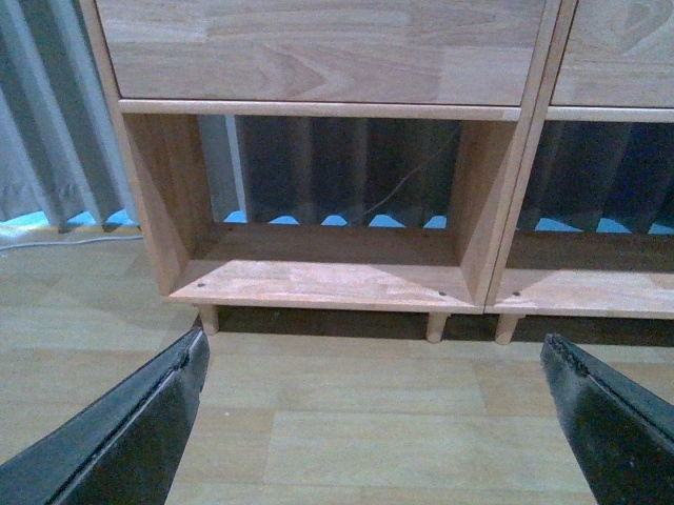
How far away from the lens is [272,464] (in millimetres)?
630

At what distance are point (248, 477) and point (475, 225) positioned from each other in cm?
55.2

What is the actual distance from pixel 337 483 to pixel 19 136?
1032mm

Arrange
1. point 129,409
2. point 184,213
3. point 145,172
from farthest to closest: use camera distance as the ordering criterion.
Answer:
point 184,213, point 145,172, point 129,409

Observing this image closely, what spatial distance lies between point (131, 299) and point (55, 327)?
153mm

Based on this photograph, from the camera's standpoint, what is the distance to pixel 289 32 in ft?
1.680

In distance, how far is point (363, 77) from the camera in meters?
0.540

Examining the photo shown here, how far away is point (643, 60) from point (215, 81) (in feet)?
1.773

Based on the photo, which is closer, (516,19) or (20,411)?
(516,19)

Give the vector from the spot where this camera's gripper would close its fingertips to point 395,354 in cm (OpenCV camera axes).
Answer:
(10.5, 16.4, 71.5)

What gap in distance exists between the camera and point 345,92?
0.550m

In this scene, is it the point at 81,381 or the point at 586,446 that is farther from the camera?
the point at 81,381

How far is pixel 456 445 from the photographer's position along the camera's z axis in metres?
0.661

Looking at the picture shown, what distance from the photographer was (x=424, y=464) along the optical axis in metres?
0.634

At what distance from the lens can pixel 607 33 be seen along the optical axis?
0.502m

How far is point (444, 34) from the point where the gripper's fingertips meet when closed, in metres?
0.517

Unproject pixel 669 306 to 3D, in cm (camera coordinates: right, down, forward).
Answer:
(60.0, 8.7, 75.1)

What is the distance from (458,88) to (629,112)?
0.741ft

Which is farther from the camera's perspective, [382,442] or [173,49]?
[382,442]

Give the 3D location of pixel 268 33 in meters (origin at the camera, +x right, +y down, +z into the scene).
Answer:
(-0.084, -0.278, 0.514)

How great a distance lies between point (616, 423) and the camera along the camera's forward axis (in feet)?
0.256

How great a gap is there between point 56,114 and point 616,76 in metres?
1.066

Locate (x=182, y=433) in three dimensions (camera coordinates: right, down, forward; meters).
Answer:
(-0.033, 0.038, 0.090)

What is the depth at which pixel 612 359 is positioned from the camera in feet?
2.578

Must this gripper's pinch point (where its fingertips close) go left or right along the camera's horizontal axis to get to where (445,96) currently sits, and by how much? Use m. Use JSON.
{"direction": "right", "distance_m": 0.135}

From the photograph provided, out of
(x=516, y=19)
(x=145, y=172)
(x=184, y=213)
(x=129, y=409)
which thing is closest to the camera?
(x=129, y=409)

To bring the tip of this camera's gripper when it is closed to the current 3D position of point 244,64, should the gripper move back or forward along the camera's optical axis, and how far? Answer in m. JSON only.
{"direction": "forward", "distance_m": 0.435}
